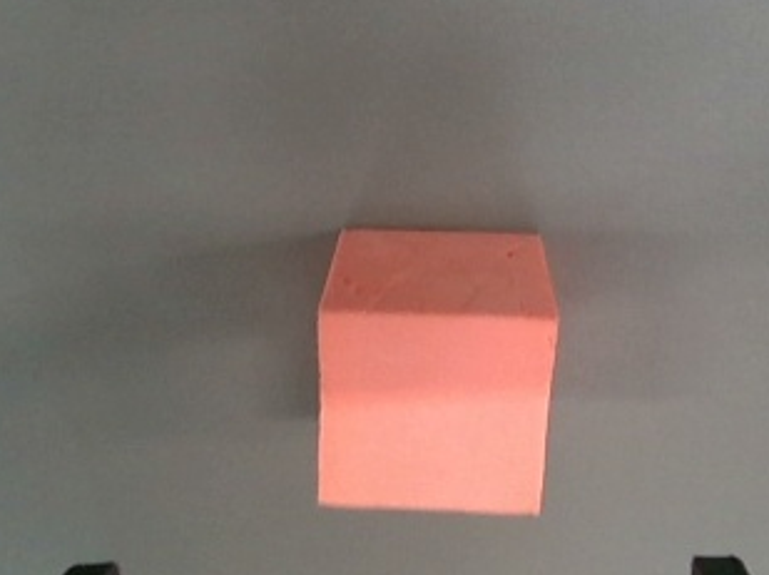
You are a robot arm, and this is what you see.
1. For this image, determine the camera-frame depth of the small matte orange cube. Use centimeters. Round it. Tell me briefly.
About 25 cm from the camera.
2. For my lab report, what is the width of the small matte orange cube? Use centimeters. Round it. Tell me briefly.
About 6 cm across.
